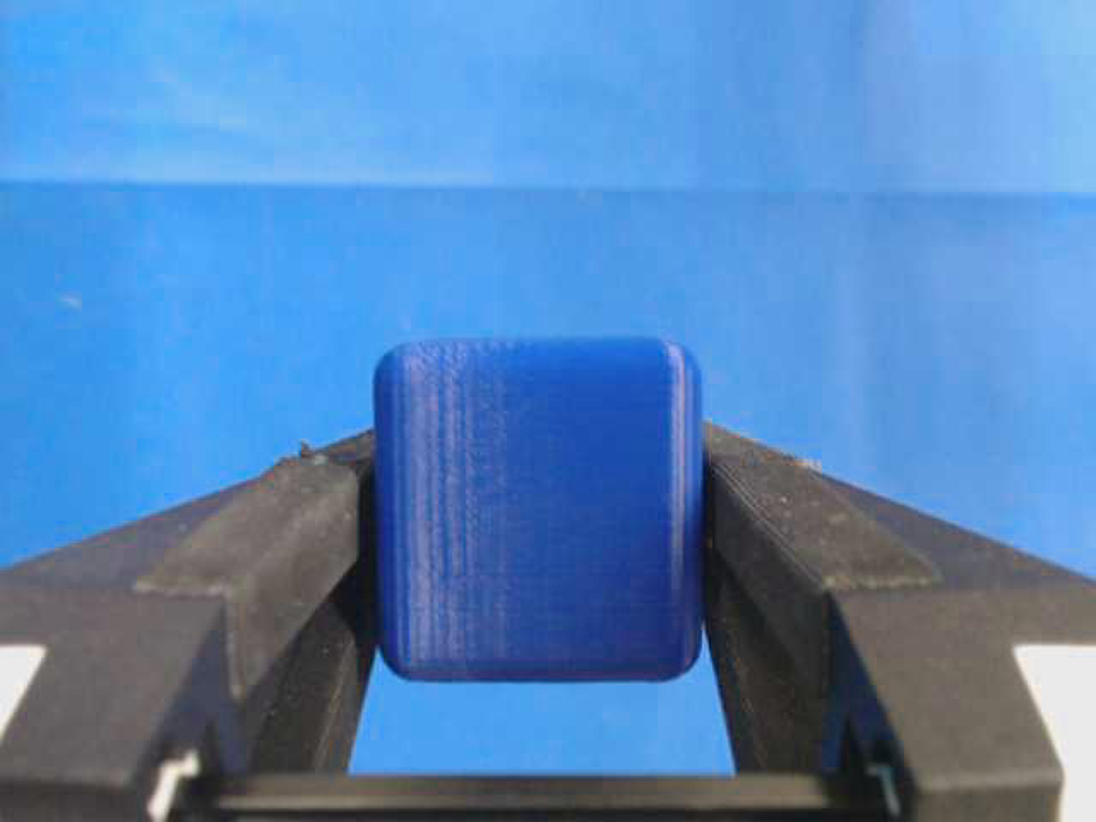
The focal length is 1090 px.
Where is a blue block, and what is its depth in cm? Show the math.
Location: (538, 461)
Edges: (537, 339), (537, 679)
Apparent size = 679 - 339 = 340 px
Real size ≈ 3.9 cm
Depth = focal length * real size / apparent size = 1090 * 3.9 / 340 = 12.5 cm
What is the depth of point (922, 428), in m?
0.357
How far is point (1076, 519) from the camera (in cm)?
35.7
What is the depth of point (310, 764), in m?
0.121
